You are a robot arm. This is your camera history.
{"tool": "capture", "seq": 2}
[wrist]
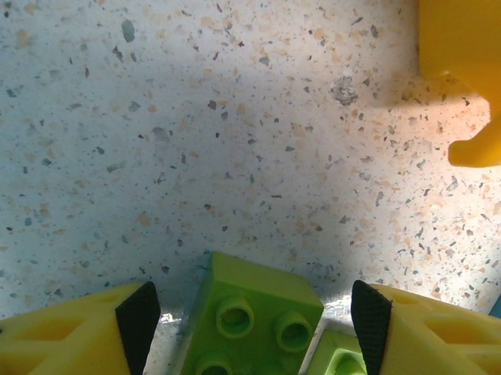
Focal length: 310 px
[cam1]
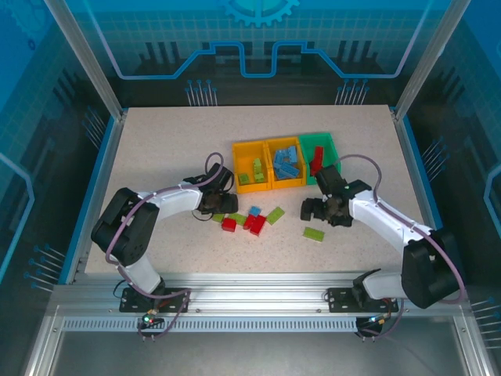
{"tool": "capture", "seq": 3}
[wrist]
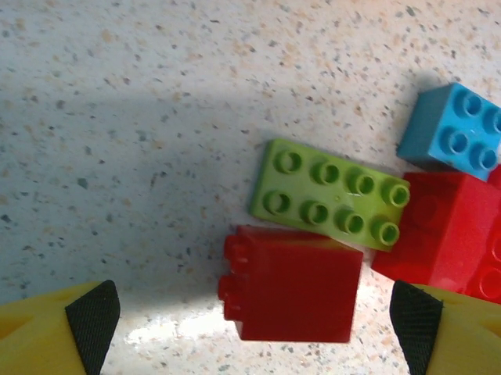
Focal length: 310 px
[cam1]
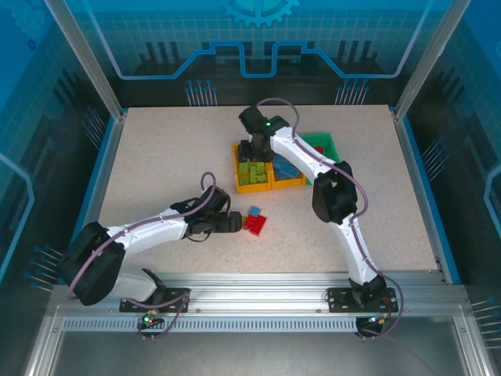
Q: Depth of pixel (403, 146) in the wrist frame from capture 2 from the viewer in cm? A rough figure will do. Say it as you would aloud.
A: Ten centimetres
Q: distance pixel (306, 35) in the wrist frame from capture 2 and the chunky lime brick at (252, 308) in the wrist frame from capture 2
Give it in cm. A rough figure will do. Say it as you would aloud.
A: Eight centimetres
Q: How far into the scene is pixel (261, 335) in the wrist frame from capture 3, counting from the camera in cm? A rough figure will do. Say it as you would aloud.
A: Nine centimetres
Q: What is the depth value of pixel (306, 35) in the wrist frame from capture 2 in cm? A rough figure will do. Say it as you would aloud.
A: Nine centimetres
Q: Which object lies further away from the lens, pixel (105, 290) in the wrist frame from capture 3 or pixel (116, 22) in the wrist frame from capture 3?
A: Pixel (116, 22) in the wrist frame from capture 3
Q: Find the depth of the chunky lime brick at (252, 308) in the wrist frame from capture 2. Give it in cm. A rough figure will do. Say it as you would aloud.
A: Eight centimetres
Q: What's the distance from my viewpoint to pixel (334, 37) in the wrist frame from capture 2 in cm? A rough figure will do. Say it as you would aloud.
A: Nine centimetres
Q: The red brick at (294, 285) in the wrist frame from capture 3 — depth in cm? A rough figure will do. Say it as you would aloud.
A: Ten centimetres
